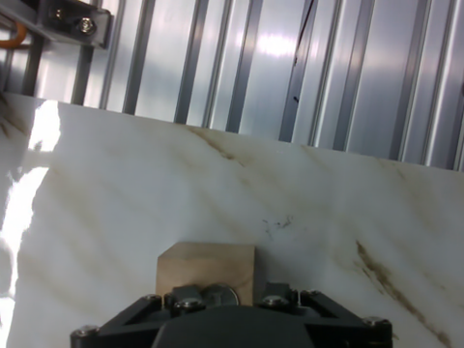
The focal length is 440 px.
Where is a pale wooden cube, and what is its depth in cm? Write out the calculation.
Location: (201, 265)
Endpoints: (157, 269), (253, 275)
Span in the image = √((253 − 157)² + (275 − 269)²) = 96 px
Real span ≈ 5.8 cm
Distance from the camera = focal length × real span ÷ span in the image = 440 × 5.8 ÷ 96 = 26.6 cm
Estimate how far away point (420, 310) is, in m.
0.310
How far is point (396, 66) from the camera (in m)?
0.318
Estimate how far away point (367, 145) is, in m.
0.318
